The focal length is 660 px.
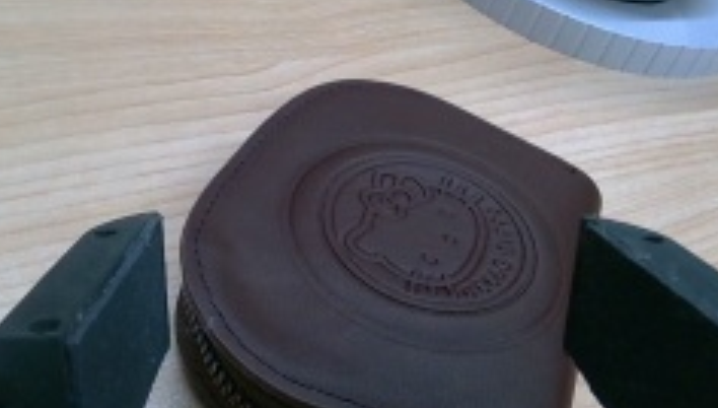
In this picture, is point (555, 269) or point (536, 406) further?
point (555, 269)

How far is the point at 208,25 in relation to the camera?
234 mm

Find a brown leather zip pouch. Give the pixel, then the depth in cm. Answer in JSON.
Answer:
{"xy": [421, 235], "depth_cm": 14.8}

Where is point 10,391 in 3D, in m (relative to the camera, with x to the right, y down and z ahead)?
(-0.036, 0.019, 0.065)

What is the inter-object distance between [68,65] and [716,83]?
0.261m

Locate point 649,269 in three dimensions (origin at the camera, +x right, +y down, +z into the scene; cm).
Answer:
(3.6, 0.8, 8.4)

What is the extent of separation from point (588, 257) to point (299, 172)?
74 mm

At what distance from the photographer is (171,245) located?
16.5 cm

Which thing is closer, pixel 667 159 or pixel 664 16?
pixel 667 159

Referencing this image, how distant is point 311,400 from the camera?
11.3 cm

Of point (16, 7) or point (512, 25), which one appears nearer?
point (16, 7)

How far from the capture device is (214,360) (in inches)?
4.95

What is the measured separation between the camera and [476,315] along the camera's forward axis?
0.136 m

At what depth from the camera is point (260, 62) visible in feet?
0.742

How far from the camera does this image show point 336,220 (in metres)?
0.144

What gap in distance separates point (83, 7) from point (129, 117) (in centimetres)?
6.0

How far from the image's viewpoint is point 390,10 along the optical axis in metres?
0.272

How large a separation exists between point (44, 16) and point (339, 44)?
0.103m
